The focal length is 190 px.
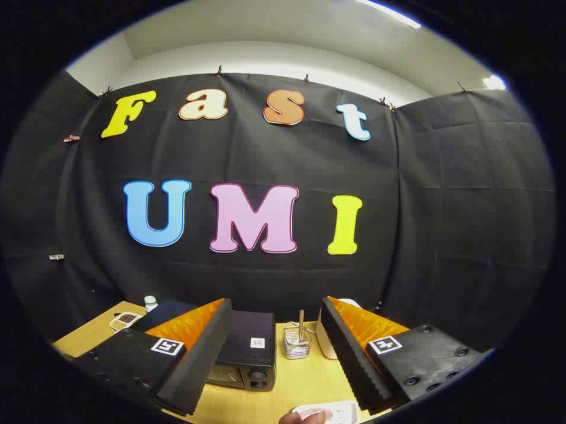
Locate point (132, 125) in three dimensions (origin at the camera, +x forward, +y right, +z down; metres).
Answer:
(0.645, -0.741, -0.509)

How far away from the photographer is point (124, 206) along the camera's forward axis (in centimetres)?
64.6

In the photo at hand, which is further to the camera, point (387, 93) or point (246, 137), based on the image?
point (387, 93)

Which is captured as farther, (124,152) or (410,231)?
(410,231)

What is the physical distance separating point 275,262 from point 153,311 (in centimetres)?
53.5

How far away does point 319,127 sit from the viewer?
0.864 m

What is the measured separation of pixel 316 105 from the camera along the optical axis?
871 mm

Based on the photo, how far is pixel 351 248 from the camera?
87.2 centimetres

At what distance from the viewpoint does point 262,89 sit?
2.611 ft

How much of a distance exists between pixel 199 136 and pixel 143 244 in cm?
59.8

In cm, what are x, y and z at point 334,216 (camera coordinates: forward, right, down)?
(85.6, 23.4, 2.2)

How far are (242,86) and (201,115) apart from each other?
28.9 centimetres

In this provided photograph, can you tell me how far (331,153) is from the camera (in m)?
0.871

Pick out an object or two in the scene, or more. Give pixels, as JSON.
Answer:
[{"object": "tabletop", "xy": [305, 382]}]

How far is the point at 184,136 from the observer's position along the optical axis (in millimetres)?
719

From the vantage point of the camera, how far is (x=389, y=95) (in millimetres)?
1062

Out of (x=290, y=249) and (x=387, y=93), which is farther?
(x=387, y=93)

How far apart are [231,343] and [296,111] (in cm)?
105.1
